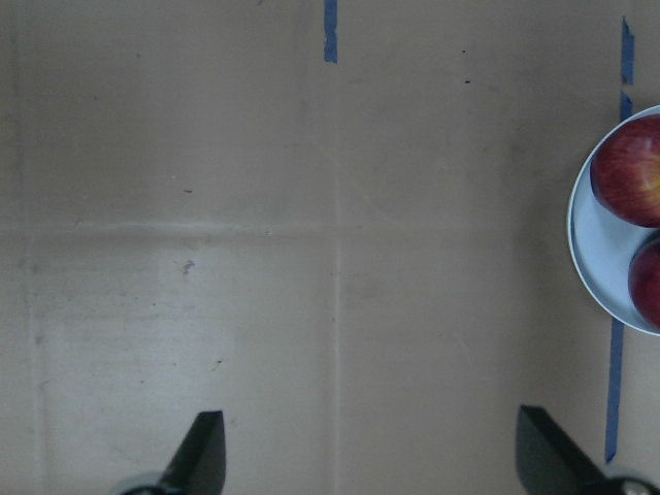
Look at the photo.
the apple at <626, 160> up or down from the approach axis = Up
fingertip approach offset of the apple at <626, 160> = 17.0 centimetres
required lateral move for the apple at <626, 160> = Right
